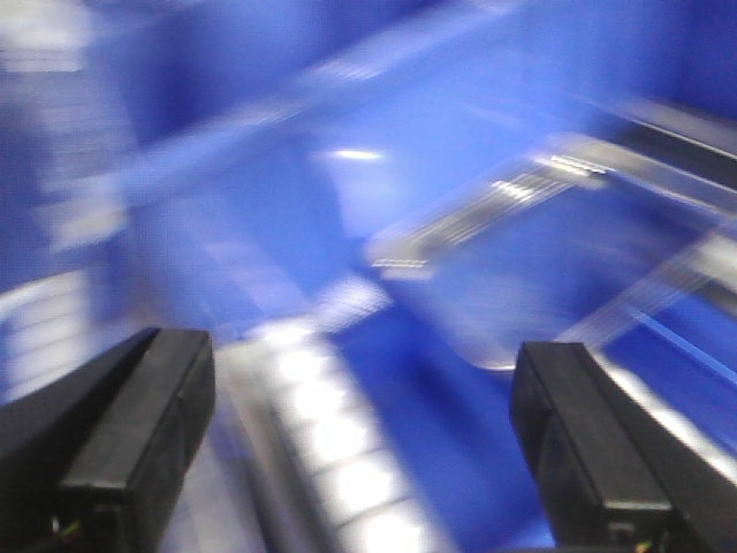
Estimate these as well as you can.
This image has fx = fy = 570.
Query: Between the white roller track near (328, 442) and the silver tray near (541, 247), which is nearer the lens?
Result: The white roller track is nearer.
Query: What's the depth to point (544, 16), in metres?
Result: Depth: 0.428 metres.
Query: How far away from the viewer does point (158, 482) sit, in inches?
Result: 3.7 inches, roughly.
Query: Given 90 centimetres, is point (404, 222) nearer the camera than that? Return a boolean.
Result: true
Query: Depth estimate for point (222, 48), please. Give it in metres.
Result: I'd estimate 0.573 metres.
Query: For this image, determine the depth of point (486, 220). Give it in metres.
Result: Close to 0.479 metres.
